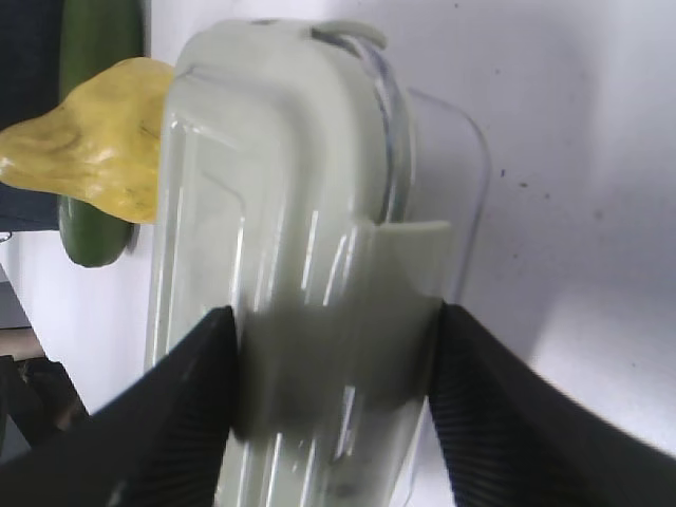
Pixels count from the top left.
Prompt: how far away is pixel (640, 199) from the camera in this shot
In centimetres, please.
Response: Depth: 11.4cm.

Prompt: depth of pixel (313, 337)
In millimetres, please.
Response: Around 104mm.

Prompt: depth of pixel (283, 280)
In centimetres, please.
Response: The depth is 10.7cm.

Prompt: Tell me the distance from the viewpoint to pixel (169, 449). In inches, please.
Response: The depth is 2.8in.

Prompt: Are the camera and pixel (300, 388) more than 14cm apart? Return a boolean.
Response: False

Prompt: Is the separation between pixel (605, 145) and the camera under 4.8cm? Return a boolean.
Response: False

